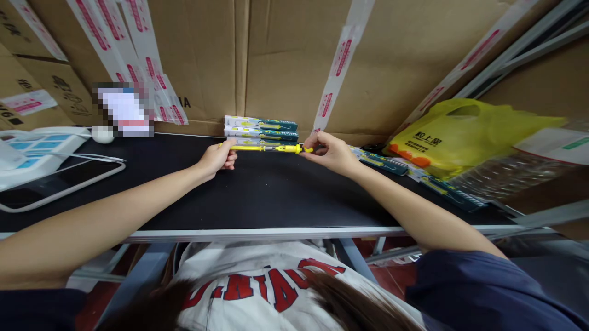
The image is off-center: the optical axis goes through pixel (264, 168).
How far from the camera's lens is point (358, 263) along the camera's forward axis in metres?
0.370

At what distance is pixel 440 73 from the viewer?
0.422m

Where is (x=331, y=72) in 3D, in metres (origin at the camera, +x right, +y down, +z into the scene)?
(0.169, -0.320, 0.377)

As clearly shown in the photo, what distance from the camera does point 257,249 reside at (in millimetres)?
311

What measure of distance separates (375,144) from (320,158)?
0.423 m

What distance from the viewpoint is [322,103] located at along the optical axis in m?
0.438

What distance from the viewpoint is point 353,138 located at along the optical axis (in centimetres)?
53.4

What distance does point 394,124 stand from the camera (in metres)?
0.522

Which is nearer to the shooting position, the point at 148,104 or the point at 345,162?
the point at 345,162

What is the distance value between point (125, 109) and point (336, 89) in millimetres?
551

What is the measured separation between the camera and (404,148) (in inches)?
17.93

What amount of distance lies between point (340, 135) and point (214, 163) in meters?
0.456

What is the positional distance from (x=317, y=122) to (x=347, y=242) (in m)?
0.482

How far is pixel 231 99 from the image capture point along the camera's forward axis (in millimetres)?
414

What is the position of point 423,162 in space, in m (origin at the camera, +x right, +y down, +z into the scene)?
(0.442, -0.024, 0.418)

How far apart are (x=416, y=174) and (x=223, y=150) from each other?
52.2cm

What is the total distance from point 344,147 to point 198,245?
1.633ft

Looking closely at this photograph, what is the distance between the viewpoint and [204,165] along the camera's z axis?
0.266 meters

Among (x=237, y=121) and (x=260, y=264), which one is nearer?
(x=260, y=264)

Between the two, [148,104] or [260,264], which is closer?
[260,264]

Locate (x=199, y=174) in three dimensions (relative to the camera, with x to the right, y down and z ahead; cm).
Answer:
(-11.1, 1.2, 25.7)
